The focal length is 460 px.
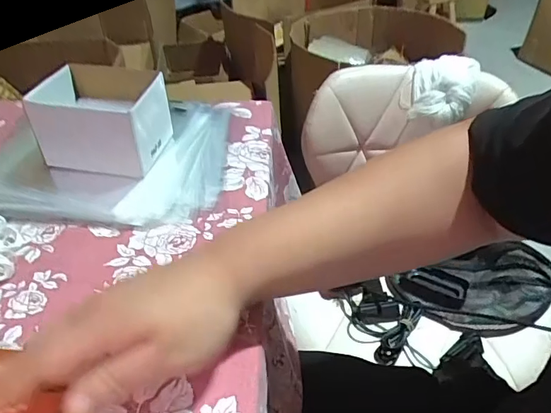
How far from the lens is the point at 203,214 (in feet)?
1.52

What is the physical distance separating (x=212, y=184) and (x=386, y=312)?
419 millimetres

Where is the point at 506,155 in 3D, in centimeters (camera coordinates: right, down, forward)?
(16.3, -3.6, 32.3)

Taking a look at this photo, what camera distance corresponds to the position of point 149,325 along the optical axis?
0.28 m

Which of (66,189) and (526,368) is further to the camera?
(526,368)

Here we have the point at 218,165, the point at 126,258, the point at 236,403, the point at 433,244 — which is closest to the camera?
the point at 236,403

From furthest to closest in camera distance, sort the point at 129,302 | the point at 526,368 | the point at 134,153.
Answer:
the point at 526,368, the point at 134,153, the point at 129,302

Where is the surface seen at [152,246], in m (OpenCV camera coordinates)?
(-0.117, 0.038, 0.434)

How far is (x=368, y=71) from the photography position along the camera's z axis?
0.86 metres

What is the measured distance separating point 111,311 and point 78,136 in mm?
254

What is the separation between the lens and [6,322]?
37.1 cm

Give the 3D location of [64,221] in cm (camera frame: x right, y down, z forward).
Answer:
(-21.2, 1.5, 46.0)

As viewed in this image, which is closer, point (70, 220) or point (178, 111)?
point (70, 220)

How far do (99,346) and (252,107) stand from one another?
1.415 ft

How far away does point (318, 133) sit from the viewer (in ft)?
2.86

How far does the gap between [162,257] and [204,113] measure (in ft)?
0.79

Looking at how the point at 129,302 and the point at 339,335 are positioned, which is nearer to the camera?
the point at 129,302

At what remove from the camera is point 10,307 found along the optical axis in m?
0.38

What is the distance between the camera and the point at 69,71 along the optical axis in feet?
1.67

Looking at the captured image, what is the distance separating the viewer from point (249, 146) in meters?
0.56

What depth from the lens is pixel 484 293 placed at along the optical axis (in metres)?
0.78

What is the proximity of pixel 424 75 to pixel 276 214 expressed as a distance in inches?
23.55

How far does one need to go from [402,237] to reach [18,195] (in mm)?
377
